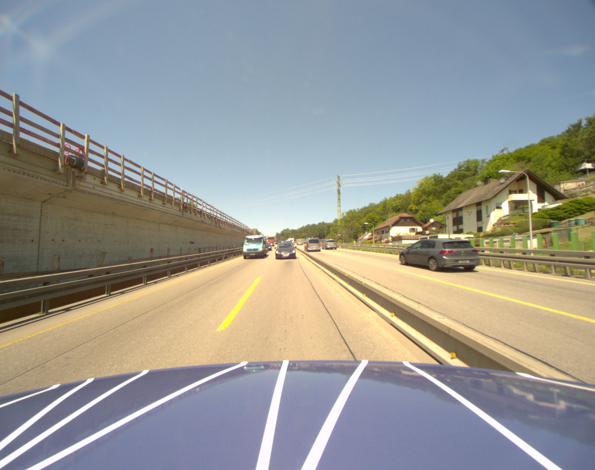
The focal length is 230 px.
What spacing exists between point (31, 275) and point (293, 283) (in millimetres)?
9565

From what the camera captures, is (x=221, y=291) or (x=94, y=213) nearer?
(x=221, y=291)

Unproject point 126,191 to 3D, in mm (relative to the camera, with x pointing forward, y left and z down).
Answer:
(11764, 8945, -2256)

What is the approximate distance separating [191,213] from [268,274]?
478 inches

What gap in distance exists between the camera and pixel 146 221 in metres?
15.0

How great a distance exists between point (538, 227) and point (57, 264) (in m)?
51.5

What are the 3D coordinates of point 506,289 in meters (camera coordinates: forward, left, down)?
(7.42, -6.33, 1.69)

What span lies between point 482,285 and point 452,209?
164ft

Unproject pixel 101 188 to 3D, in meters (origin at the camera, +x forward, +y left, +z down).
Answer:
(10.07, 8.81, -2.07)

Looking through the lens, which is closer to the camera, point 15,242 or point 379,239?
point 15,242

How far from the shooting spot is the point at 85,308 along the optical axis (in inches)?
248

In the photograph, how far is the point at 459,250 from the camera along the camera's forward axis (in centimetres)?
915

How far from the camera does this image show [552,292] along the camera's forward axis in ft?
23.1

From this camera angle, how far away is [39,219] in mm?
8301

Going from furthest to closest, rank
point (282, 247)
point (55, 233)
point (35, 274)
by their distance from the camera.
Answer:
point (282, 247)
point (55, 233)
point (35, 274)

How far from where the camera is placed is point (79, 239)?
32.8 ft

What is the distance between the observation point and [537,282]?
27.7ft

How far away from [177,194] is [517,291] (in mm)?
19100

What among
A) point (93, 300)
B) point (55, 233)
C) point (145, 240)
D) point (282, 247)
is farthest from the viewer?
point (282, 247)

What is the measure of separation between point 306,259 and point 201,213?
448 inches

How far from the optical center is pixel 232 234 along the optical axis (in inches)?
1641

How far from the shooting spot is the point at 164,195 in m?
15.4

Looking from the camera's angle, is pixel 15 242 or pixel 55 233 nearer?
pixel 15 242
